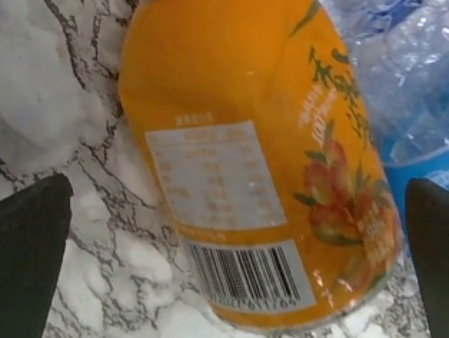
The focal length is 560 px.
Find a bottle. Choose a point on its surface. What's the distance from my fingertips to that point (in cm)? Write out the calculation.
Where the fingertips would meet: pixel (236, 190), depth: about 14.9 cm
Bottle: pixel (243, 100), depth: about 12.7 cm
Forward = object depth - fingertip depth = 12.7 - 14.9 = -2.2 cm
Right of the fingertips: about 0.3 cm
Down from the fingertips: about -2.3 cm
Straight-line distance = sqrt(forward^2 + right^2 + down^2) = sqrt((-2.2)^2 + 0.3^2 + (-2.3)^2) = 3.2 cm
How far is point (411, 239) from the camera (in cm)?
14.2
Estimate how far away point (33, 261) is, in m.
0.125
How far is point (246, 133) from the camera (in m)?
0.128
